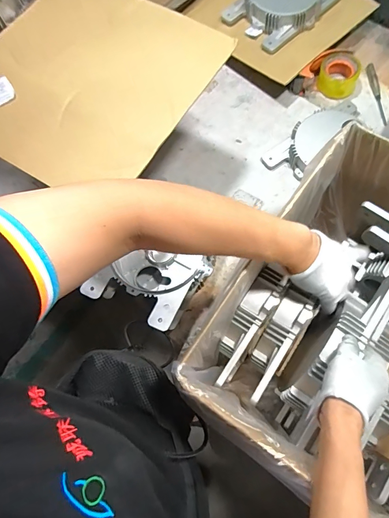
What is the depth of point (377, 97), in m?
0.807
